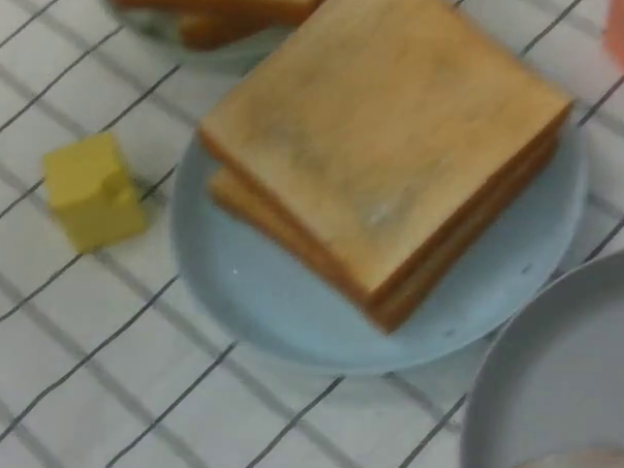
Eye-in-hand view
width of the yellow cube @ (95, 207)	3.8 cm
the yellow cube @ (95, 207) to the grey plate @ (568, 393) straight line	22.5 cm
